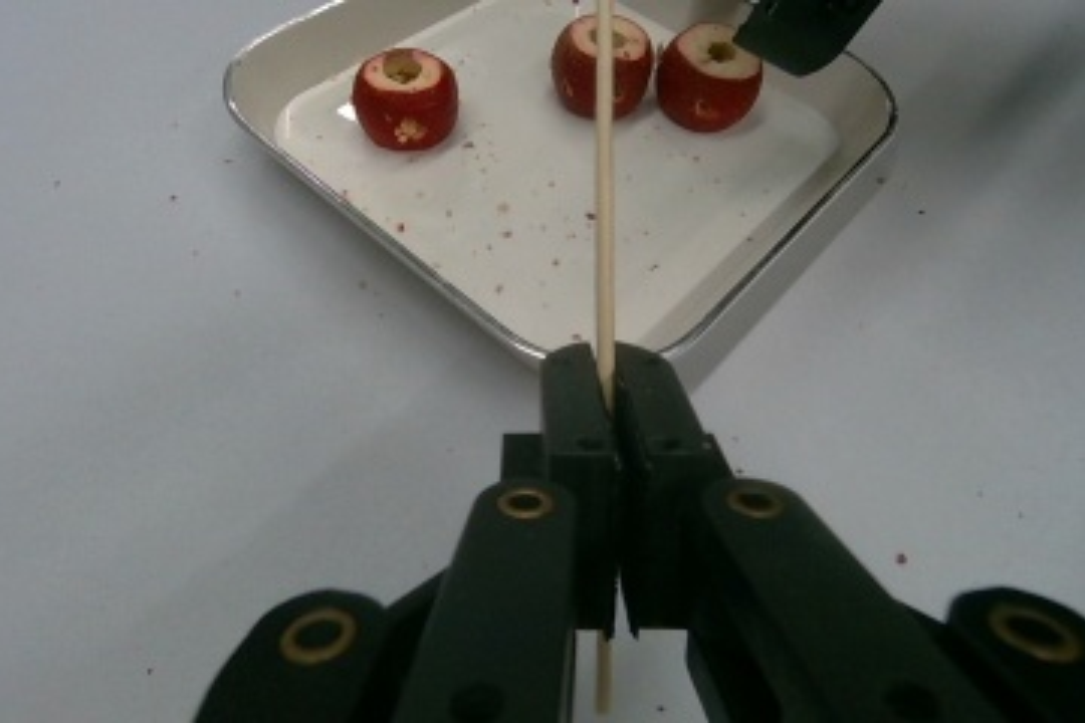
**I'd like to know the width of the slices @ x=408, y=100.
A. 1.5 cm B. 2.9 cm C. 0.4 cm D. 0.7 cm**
B

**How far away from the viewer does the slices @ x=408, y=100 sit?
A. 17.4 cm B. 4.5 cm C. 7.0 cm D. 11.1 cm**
A

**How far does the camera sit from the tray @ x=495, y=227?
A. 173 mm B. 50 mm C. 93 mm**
A

